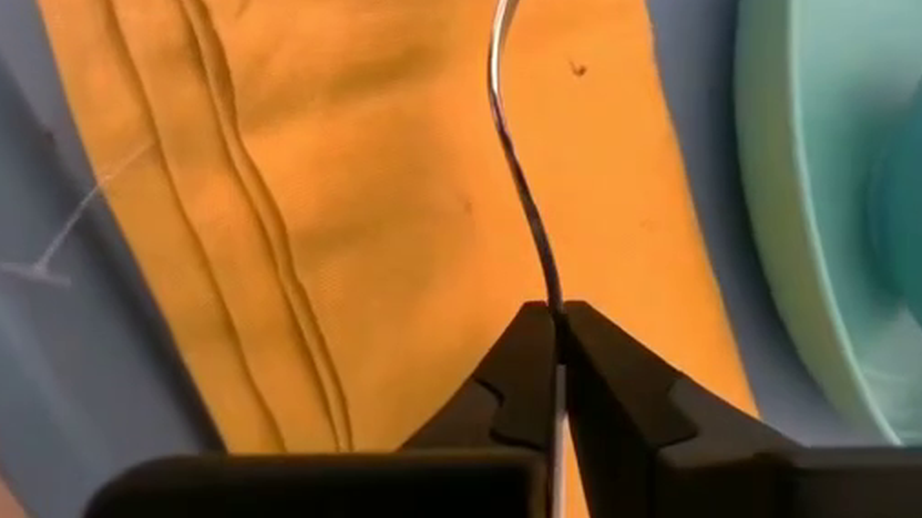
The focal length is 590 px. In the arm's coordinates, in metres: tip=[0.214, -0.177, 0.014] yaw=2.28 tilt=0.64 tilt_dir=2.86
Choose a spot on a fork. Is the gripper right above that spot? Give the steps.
Fork: at (501, 123)
Where the gripper would land: (493, 306)
Gap right in the image ≈ 0.003 m
Gap up in the image ≈ 0.040 m
Image right, in the arm's axes = (cos(yaw), sin(yaw)) = (cos(2.28), sin(2.28)) = (-0.651, 0.759)
Image up, in the arm's axes = (-sin(yaw), cos(yaw)) = (-0.759, -0.651)
Move = gap right * image right + gap up * image up = 0.003 * (-0.651, 0.759) + 0.040 * (-0.759, -0.651) = (-0.032, -0.024) m
Target = tip + move = (0.214, -0.177) + (-0.032, -0.024) = (0.182, -0.201) m
Distance to move = sqrt((-0.032)^2 + (-0.024)^2) = 0.040 m
Lined up (within 0.02 m)? 0.040 >= 0.02, so no
